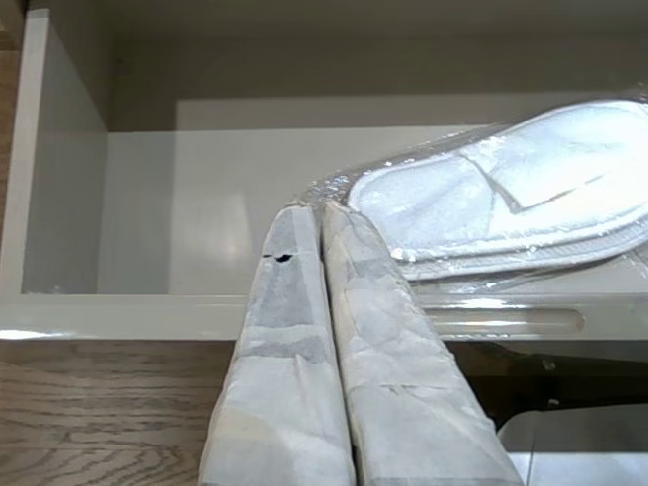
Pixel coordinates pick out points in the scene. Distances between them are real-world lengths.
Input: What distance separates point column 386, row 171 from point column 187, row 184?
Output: Best guess: 6.8 inches.
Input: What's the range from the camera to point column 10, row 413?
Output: About 34.1 inches.
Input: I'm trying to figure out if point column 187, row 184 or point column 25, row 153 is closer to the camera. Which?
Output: Looks like point column 25, row 153.
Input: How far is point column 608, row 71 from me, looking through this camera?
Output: Maybe 23.6 inches.
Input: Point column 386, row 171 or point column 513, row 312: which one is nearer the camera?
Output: Point column 513, row 312, it seems.
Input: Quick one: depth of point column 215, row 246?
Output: Roughly 21.4 inches.
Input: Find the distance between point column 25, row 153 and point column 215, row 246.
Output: Just about 7.4 inches.
